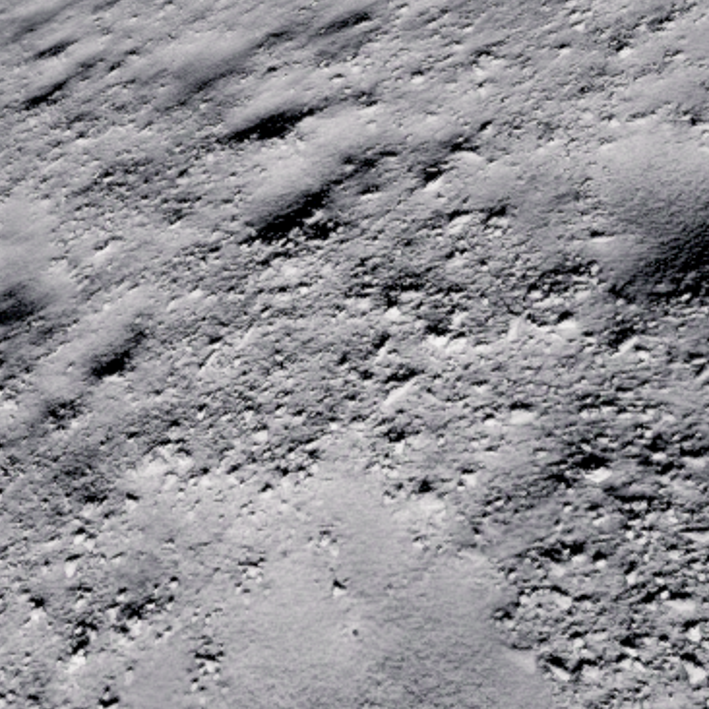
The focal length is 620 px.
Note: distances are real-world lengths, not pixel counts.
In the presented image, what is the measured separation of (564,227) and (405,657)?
78.9 inches

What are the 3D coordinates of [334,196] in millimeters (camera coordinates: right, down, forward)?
(-128, -959, 3683)

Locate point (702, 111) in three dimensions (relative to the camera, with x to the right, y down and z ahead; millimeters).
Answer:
(1703, -1205, 3091)

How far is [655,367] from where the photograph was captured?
2472mm

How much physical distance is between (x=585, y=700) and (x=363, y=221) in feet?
7.98

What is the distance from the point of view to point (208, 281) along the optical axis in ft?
12.0

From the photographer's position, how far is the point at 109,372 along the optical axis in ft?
11.5

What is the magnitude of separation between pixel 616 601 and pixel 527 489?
464 mm

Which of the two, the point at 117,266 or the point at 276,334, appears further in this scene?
the point at 117,266

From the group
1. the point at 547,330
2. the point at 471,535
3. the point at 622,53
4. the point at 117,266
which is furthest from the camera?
the point at 117,266

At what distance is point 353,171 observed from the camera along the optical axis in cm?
375

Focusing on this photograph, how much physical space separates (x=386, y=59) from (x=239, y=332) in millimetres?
2352

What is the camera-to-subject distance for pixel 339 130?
4.02 m

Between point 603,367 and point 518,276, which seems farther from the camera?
point 518,276

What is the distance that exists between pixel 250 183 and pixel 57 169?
2.19 meters

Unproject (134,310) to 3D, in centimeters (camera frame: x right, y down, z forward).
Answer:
(-136, -28, 374)

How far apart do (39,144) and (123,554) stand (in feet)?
14.3

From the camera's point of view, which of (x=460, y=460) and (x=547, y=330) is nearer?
(x=460, y=460)

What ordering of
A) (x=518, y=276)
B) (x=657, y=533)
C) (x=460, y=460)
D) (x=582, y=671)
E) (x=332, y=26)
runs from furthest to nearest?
(x=332, y=26) > (x=518, y=276) > (x=460, y=460) > (x=657, y=533) > (x=582, y=671)

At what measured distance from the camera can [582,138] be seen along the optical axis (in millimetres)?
3262

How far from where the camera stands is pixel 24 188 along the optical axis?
16.8 ft

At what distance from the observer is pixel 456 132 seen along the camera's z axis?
362 cm

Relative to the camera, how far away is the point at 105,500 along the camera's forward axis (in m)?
3.04
